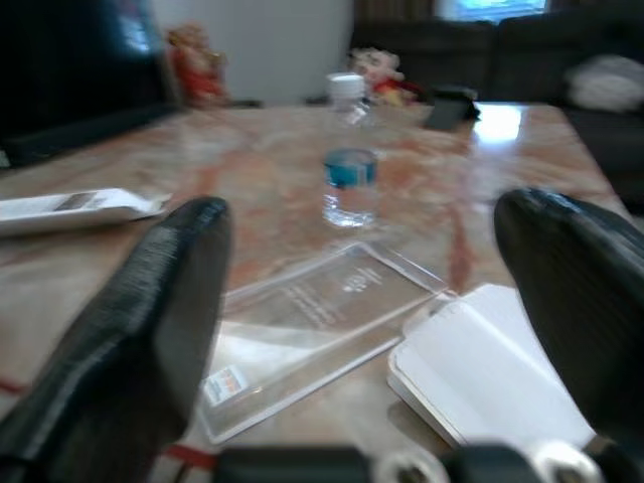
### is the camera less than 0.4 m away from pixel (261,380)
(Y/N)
Y

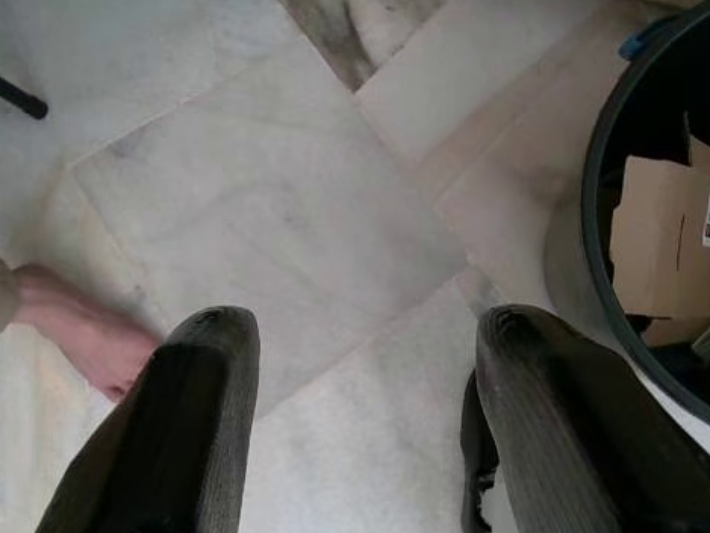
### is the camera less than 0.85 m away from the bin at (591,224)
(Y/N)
Y

